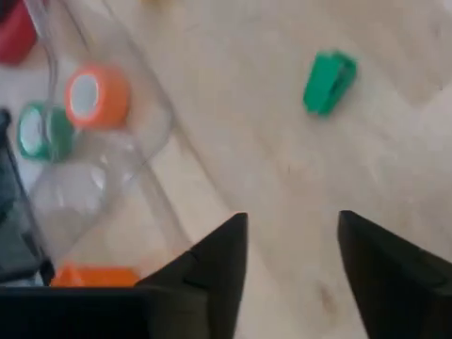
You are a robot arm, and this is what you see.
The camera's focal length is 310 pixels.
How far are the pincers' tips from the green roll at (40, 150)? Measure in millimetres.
around 321mm

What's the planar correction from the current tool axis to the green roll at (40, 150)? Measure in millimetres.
243mm left, 34mm down

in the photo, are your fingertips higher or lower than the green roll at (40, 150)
lower

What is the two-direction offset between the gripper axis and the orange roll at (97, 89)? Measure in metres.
0.162m left, 0.028m up

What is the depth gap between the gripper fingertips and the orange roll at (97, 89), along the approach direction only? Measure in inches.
around 7.4in

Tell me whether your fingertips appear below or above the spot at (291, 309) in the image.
above

